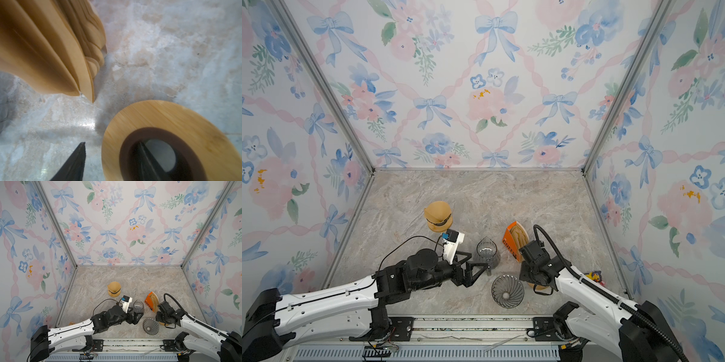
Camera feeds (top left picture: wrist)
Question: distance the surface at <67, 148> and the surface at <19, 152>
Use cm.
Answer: 7.2 centimetres

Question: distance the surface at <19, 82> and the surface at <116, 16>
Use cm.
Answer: 13.0 centimetres

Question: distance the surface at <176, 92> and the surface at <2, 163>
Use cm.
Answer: 24.3 centimetres

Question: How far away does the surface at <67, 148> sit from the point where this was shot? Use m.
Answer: 0.118 metres

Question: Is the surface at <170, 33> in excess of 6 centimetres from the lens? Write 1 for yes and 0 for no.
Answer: 1

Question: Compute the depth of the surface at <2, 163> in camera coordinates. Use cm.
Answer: 12.9 centimetres

